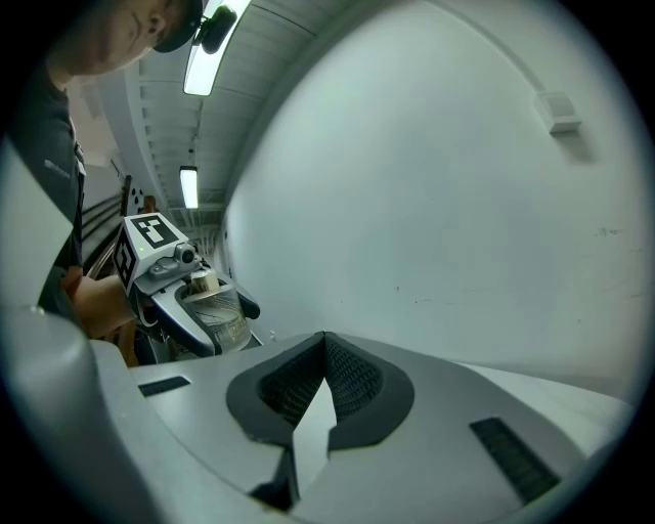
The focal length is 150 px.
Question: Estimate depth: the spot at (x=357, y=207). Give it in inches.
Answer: The spot at (x=357, y=207) sits about 19.7 inches away.

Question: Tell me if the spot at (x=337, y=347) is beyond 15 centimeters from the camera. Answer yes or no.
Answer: No

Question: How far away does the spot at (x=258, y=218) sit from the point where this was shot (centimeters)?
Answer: I'd say 118.9 centimeters.

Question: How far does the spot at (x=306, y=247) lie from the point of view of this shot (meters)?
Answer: It's about 0.744 meters away.

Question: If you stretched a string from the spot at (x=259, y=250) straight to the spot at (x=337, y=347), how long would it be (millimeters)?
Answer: Close to 1315 millimeters.

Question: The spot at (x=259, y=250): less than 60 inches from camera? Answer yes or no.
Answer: Yes

